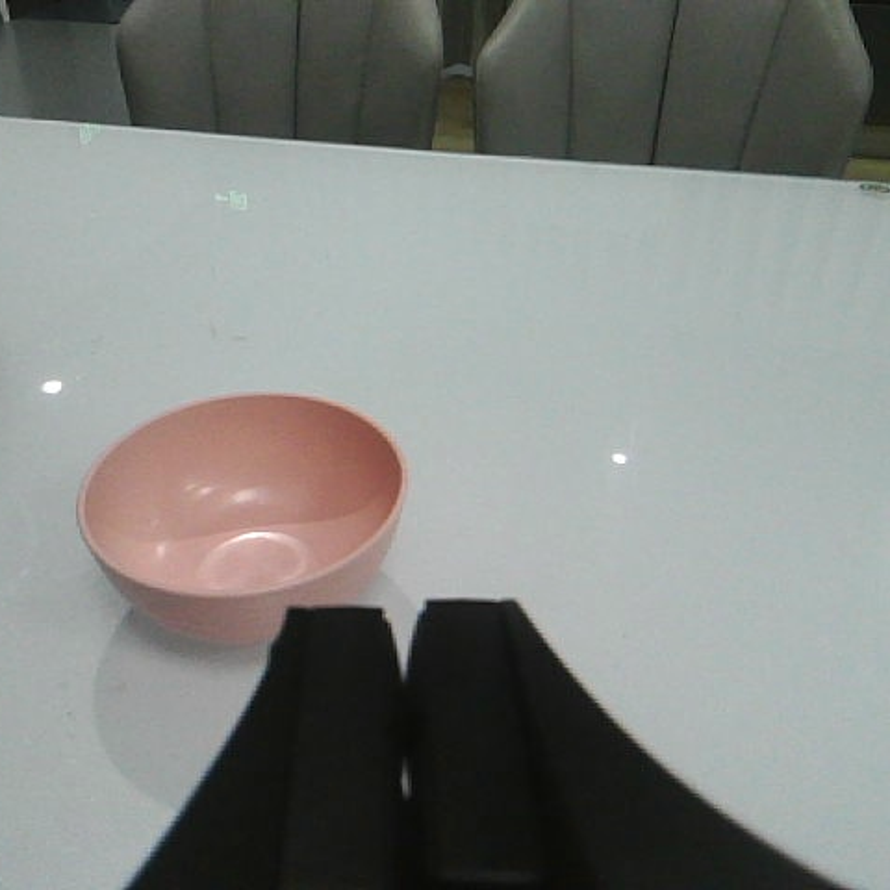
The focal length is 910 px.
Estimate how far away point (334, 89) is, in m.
1.344
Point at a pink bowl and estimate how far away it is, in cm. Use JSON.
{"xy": [241, 508], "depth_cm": 43.6}
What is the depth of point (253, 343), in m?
0.598
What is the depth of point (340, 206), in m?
0.797
